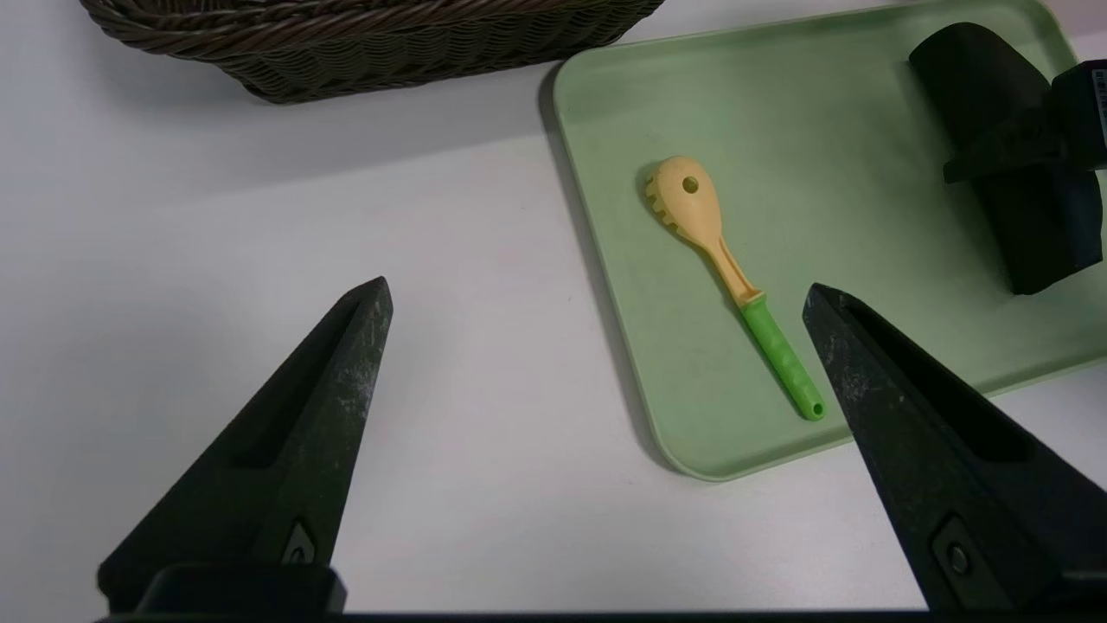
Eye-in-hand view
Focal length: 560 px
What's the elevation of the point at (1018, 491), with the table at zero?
0.237 m.

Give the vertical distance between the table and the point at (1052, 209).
0.040 m.

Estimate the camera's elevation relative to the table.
0.304 m.

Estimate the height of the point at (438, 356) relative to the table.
0.000 m.

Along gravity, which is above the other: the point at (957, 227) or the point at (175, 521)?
The point at (175, 521).

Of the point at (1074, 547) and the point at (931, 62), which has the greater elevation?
The point at (1074, 547).

